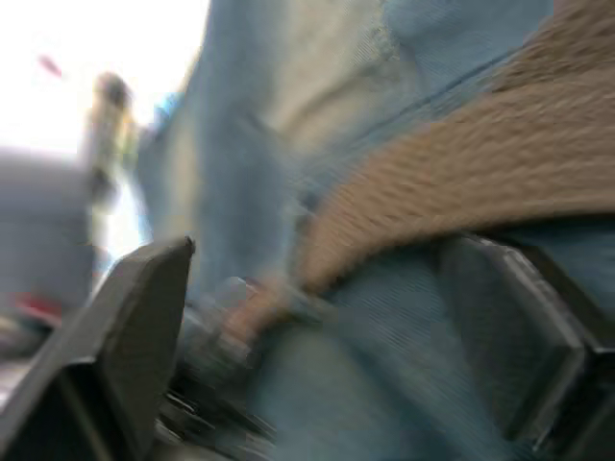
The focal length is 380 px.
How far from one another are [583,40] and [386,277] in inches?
2.72

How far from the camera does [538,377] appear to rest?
0.199 ft

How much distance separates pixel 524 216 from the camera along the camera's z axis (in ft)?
0.249

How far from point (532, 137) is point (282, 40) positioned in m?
0.181

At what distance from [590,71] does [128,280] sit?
0.312ft

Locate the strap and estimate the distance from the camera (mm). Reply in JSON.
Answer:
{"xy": [461, 183], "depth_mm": 87}

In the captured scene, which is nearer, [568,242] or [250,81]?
[568,242]

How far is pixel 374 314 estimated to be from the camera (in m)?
0.111

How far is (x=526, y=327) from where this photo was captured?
63mm

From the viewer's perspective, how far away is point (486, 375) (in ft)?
0.249

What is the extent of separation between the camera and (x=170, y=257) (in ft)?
0.266

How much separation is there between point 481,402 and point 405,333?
0.081ft

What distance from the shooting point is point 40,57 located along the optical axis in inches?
27.37

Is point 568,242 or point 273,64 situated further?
point 273,64

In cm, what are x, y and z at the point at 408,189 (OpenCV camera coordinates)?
(2.6, -0.9, 9.6)

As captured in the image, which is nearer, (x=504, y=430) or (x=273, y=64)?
(x=504, y=430)

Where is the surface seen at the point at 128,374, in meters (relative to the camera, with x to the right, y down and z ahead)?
(-0.031, 0.025, 0.063)

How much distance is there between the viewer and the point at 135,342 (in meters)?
0.065
